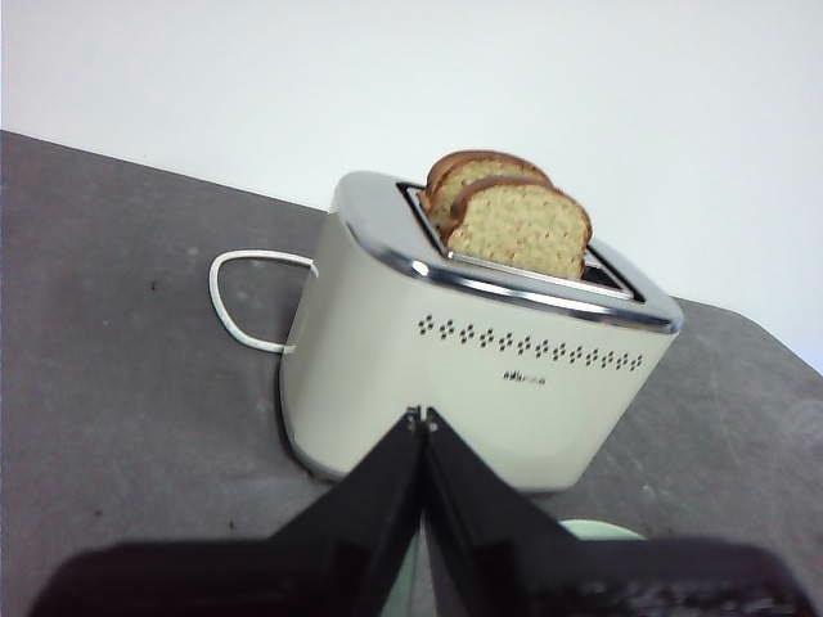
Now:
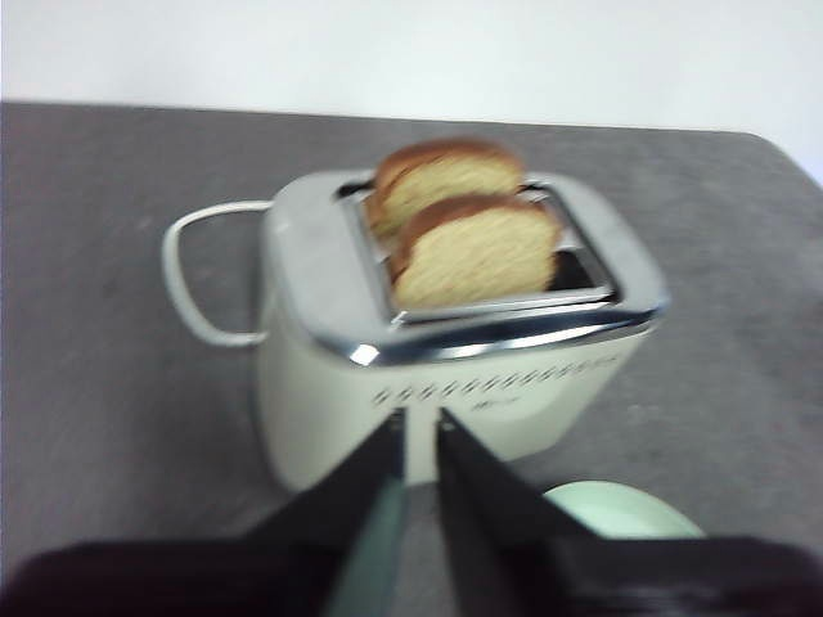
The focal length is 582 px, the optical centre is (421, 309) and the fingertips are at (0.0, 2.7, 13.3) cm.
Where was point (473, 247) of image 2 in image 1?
[514, 222]
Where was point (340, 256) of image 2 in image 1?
[400, 210]
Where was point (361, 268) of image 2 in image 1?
[418, 220]
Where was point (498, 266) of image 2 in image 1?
[534, 251]
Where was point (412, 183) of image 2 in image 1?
[462, 176]
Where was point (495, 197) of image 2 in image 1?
[537, 183]
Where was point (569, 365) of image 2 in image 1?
[595, 351]
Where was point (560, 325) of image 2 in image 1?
[589, 301]
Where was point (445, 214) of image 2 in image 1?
[494, 181]
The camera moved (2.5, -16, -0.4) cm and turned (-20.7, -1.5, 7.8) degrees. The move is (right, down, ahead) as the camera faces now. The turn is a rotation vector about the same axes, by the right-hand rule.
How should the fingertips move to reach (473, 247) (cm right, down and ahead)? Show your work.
Same point in image 1: (514, 222)
Lens distortion: small
With the camera's turn undone = (514, 222) rotated by (20.7, 1.5, -7.8) degrees = (513, -32)
Shift in y = -32 − 247 = -279 px
Pixels from centre = -32 − 309 = -341 px
Depth = (focal length × move down − pixels from centre × move ahead) / shift = (582 × (-16) − (-341) × (-0.4)) / (-279) = (-9312 − 136.4) / (-279) = -9448.4 / (-279) = 33.9 cm
Right of the camera = (x − centre x) × depth / focal length = (473 − 421) × 33.9 / 582 = 3.0 cm
Down from the camera = (y − centre y) × depth / focal length = (247 − 309) × 33.9 / 582 = -3.6 cm
Offset = (right, down, depth) − fingertips = (3.0, -3.6, 33.9) − (0.0, 2.7, 13.3) = (3.0, -6.3, 20.6) cm
Between the fingers? no
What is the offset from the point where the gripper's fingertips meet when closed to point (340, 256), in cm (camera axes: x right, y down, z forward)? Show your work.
Same point in image 1: (400, 210)
Lens distortion: small
With the camera's turn undone = (400, 210) rotated by (20.7, 1.5, -7.8) degrees = (383, -27)
Shift in y = -27 − 256 = -283 px
Pixels from centre = -27 − 309 = -336 px
Depth = (focal length × move down − pixels from centre × move ahead) / shift = (582 × (-16) − (-336) × (-0.4)) / (-283) = (-9312 − 134.4) / (-283) = -9446.4 / (-283) = 33.4 cm
Right of the camera = (x − centre x) × depth / focal length = (340 − 421) × 33.4 / 582 = -4.6 cm
Down from the camera = (y − centre y) × depth / focal length = (256 − 309) × 33.4 / 582 = -3.0 cm
Offset = (right, down, depth) − fingertips = (-4.6, -3.0, 33.4) − (0.0, 2.7, 13.3) = (-4.6, -5.7, 20.1) cm
Between the fingers? no
